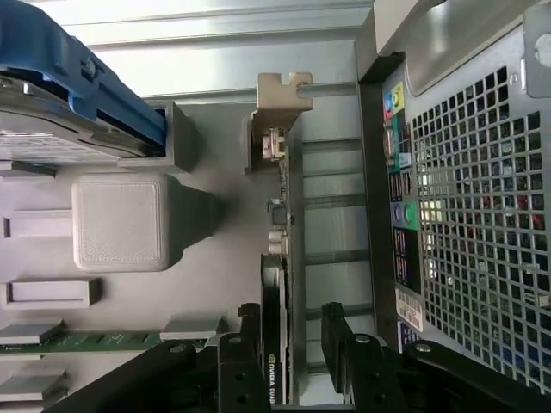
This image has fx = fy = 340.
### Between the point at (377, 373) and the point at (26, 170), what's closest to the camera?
The point at (377, 373).

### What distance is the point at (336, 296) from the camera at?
244mm.

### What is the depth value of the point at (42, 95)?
97mm.

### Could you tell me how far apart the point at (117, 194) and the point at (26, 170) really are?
157mm.

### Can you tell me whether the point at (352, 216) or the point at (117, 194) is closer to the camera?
The point at (117, 194).

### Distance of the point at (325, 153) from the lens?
242mm.

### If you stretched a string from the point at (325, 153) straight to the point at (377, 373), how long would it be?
178mm.

